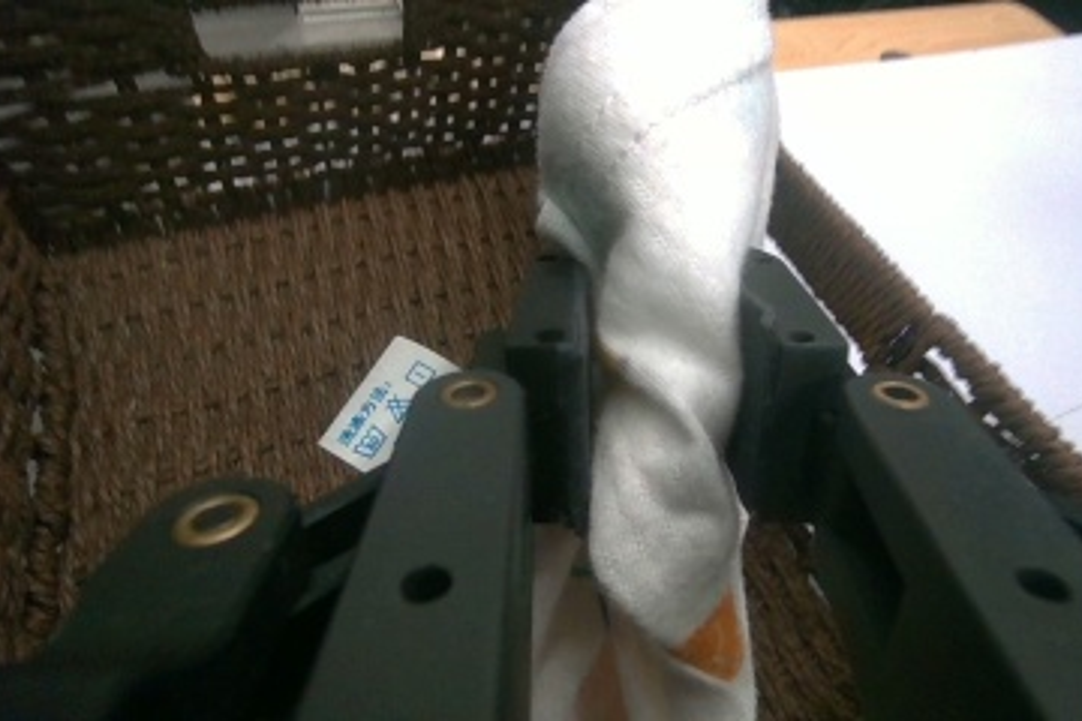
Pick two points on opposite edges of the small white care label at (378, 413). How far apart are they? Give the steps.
Real span ≈ 5.7 cm
Endpoints: (343, 458), (428, 350)
Span in the image = √((428 − 343)² + (458 − 350)²) = 137 px
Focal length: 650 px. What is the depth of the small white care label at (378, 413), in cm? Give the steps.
Depth = focal length × real span / span in the image = 650 × 5.7 / 137 = 27.0 cm
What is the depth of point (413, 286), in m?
0.297
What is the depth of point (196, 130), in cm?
27.8
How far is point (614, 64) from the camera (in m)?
0.088
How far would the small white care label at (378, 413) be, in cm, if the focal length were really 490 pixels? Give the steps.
Depth = focal length × real span / span in the image = 490 × 5.7 / 137 = 20.4 cm
